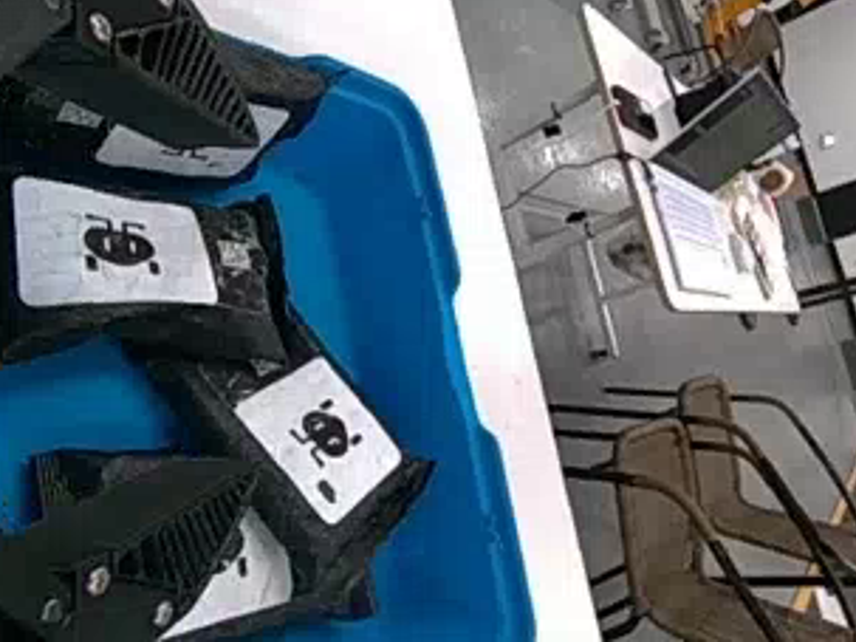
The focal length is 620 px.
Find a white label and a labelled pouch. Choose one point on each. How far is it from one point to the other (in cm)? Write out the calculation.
White label: at (111, 250), depth ≈ 22.0 cm
Labelled pouch: at (148, 270), depth ≈ 22.7 cm
Difference across the image ≈ 1.2 cm
Depth difference = 22.7 - 22.0 = 0.7 cm
Straight-line distance = sqrt(difference across the image^2 + depth difference^2) = sqrt(1.2^2 + 0.7^2) = 1.4 cm
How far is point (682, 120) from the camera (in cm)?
140.3
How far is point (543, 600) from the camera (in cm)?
45.8
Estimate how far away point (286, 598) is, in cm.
25.8
